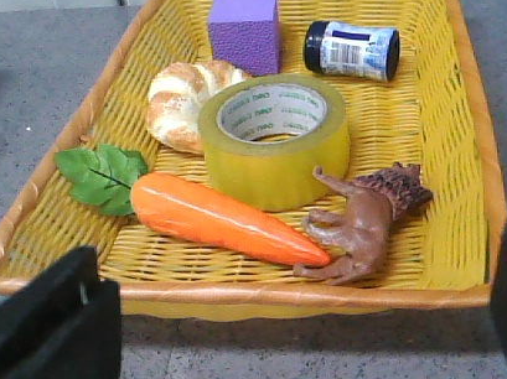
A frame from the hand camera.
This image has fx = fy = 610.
Measured from the camera, the croissant at pixel x=184, y=86 is 498 millimetres away.
Measured from the camera, the purple block at pixel x=244, y=27 is 542 millimetres away.
Measured from the camera, the tape at pixel x=272, y=126 is 504 millimetres away.
